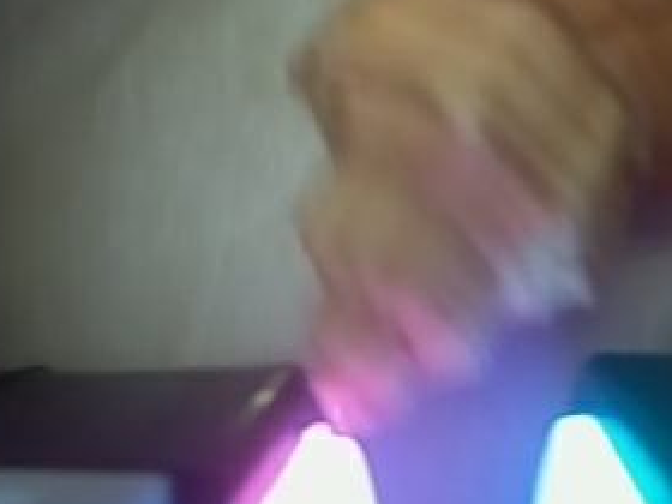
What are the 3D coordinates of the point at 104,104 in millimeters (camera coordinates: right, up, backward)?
(-23, 14, -79)

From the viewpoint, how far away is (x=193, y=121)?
77 millimetres

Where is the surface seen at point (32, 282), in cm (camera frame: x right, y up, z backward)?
(-2.9, -0.3, -7.9)

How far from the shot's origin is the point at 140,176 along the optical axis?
0.077 metres

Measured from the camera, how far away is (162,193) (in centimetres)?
7.7

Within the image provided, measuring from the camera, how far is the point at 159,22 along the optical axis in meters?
0.078

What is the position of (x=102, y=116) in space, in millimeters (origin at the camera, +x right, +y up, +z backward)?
(-23, 13, -79)

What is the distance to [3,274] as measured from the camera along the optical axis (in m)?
0.079

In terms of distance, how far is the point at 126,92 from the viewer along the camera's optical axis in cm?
7.8

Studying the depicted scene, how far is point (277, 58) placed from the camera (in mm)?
75

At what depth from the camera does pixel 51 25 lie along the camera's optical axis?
0.080 m

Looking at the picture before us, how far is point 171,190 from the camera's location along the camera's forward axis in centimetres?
7.7
